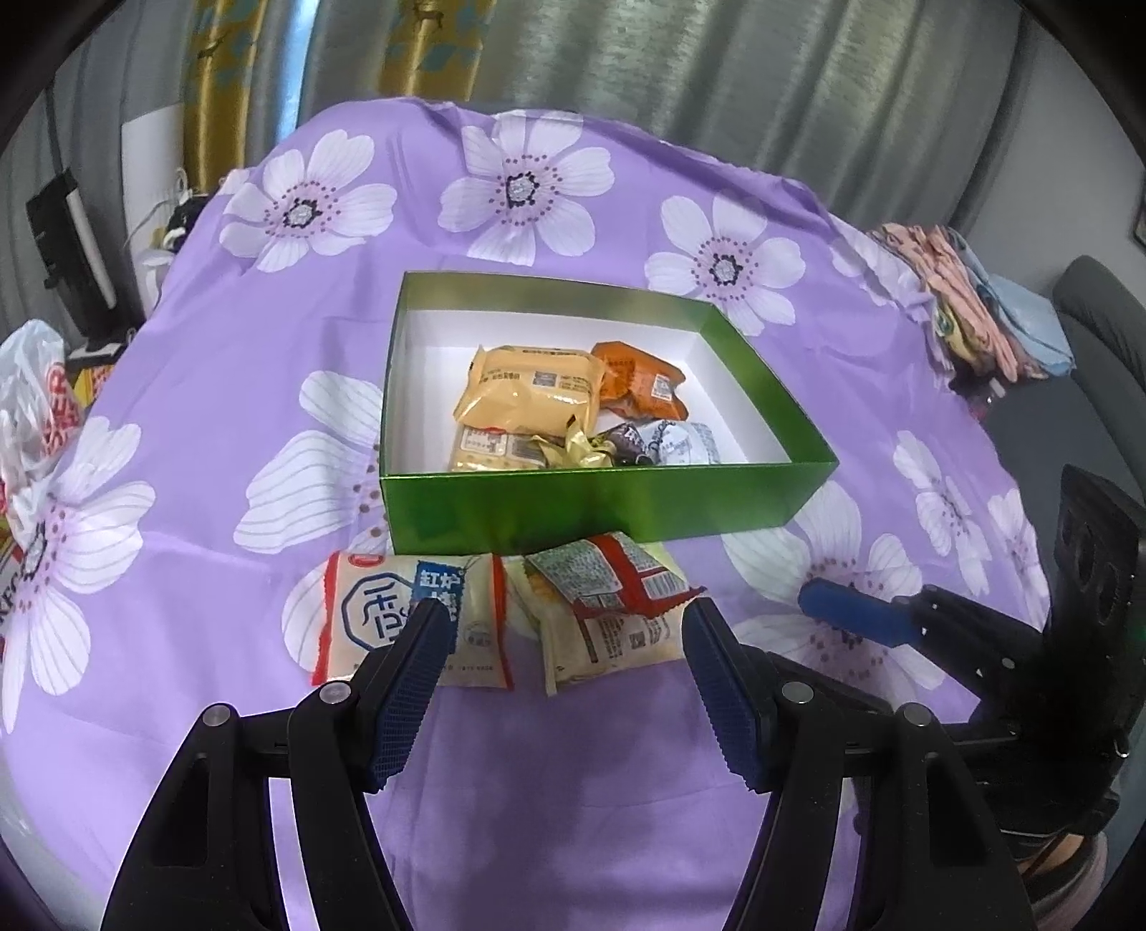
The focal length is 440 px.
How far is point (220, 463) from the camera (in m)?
0.22
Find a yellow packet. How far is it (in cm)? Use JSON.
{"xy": [523, 389], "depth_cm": 25.3}
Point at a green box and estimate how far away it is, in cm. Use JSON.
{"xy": [439, 512], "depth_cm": 19.2}
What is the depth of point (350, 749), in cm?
6.0
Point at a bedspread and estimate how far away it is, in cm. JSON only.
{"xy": [224, 457], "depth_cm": 21.9}
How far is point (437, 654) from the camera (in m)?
0.10
